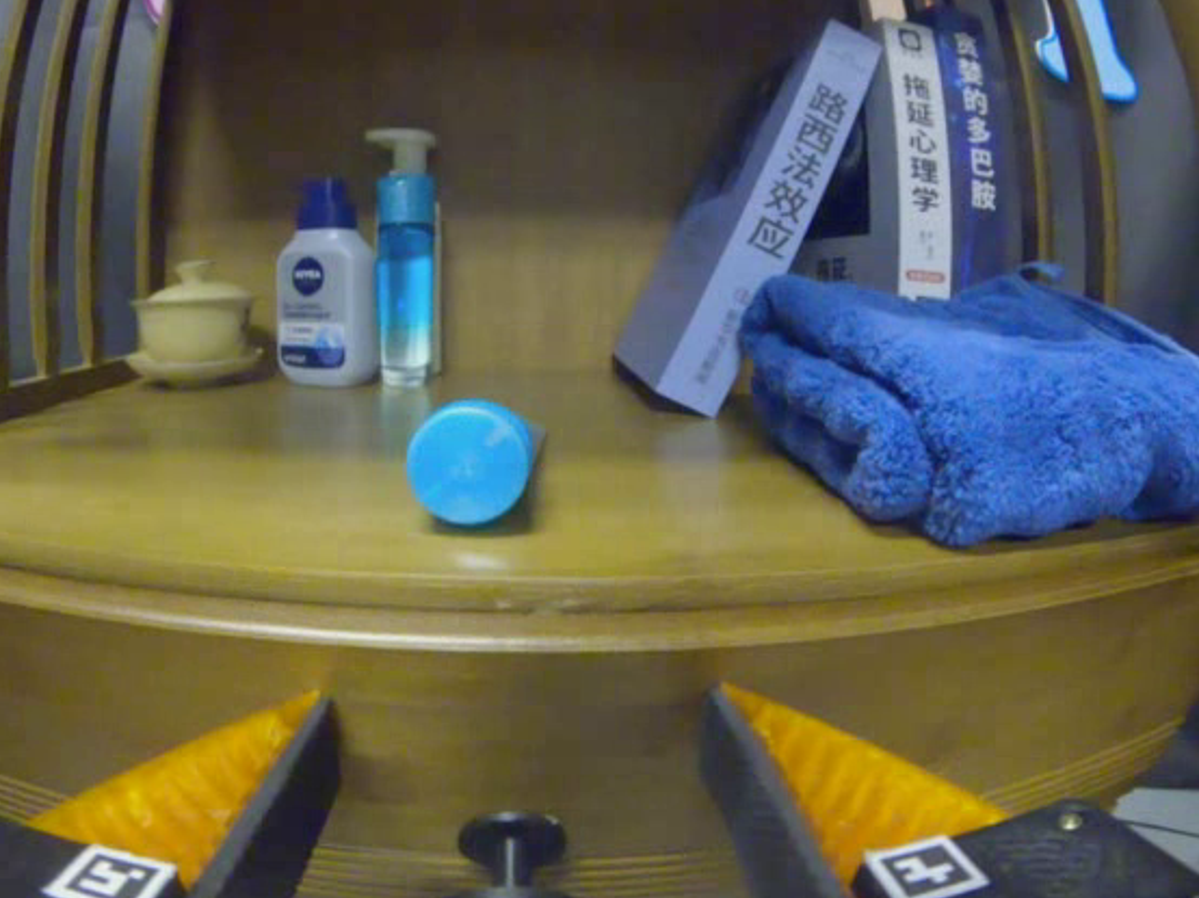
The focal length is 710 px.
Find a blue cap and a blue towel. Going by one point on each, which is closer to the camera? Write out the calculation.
Blue cap: pixel (477, 446), depth ~ 17.4 cm
Blue towel: pixel (996, 414), depth ~ 15.1 cm
Depths: 15.1 < 17.4
Closer to the camera: blue towel
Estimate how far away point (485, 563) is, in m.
0.163
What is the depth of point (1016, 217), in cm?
28.9
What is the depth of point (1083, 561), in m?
0.154
